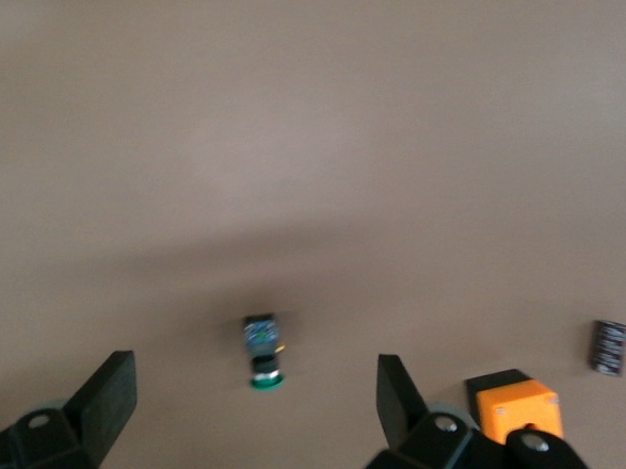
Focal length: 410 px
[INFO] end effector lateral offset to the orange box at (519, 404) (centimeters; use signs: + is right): 26.7
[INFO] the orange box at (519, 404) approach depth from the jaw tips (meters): 0.261
